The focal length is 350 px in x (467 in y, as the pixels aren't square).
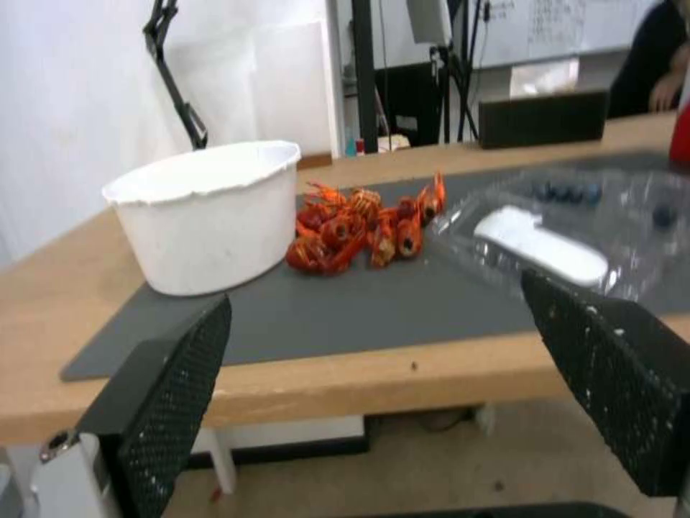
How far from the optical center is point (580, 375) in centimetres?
8.8

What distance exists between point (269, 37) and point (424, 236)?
1.712ft

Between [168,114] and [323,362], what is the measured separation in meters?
0.74

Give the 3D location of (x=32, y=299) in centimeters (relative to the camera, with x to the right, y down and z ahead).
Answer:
(-38.2, 3.5, 42.1)

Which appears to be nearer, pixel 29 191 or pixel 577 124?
pixel 577 124

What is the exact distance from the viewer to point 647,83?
160.1 cm

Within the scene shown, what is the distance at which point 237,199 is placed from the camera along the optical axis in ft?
1.12

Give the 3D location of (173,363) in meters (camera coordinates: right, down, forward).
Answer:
(-0.042, 0.019, 0.085)

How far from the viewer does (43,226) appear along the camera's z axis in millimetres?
883

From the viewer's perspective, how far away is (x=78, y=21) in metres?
0.75

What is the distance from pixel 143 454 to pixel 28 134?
1.06 meters

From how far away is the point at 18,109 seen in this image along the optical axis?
2.616ft

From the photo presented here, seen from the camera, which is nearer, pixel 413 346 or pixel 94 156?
pixel 413 346

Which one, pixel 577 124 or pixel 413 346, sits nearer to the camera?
pixel 413 346

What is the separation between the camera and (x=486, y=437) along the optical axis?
1.15 meters

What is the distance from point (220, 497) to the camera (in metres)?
1.10

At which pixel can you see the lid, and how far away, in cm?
[539,242], 32.2 cm

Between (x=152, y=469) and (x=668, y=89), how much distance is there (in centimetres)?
212.4
